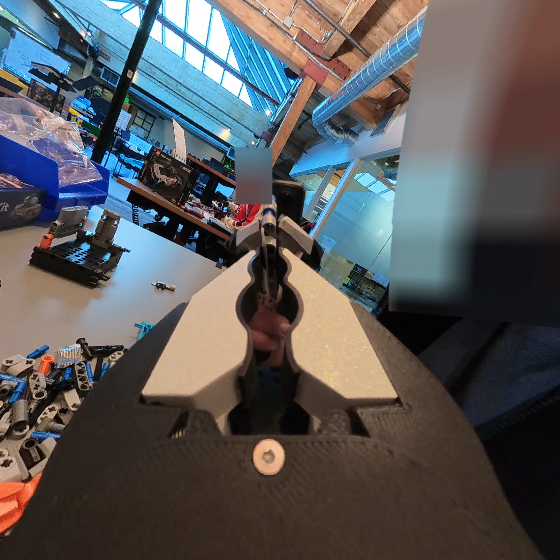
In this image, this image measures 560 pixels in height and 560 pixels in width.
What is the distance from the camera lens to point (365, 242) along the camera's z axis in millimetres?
3156

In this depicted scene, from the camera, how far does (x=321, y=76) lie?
12.210 feet

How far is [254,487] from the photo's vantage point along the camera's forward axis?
0.149 ft

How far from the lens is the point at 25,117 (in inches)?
17.35

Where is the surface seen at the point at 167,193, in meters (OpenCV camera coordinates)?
(-0.755, -0.581, 1.688)

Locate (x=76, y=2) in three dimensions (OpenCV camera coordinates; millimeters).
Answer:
(-3810, -5195, 4646)

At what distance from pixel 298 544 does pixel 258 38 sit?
482.6cm

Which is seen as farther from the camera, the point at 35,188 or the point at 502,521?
the point at 35,188

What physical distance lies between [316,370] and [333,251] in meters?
4.18

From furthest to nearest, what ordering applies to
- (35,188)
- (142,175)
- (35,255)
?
(142,175) > (35,188) > (35,255)

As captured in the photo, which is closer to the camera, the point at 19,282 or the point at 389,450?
the point at 389,450

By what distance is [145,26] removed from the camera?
1172 millimetres

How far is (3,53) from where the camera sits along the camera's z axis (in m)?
3.77

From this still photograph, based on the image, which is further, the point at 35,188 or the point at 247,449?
the point at 35,188

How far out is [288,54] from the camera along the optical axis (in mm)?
3570

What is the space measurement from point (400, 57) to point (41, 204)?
115.75 inches

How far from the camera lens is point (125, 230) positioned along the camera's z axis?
58.3cm

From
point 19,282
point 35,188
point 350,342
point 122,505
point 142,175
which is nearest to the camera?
point 122,505

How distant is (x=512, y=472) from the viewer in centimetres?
17.9

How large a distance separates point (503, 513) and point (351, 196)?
170.73 inches

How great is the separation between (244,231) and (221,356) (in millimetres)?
131

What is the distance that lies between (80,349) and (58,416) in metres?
0.07

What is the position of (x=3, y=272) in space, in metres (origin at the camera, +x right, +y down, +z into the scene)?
(-0.295, -0.009, 0.264)
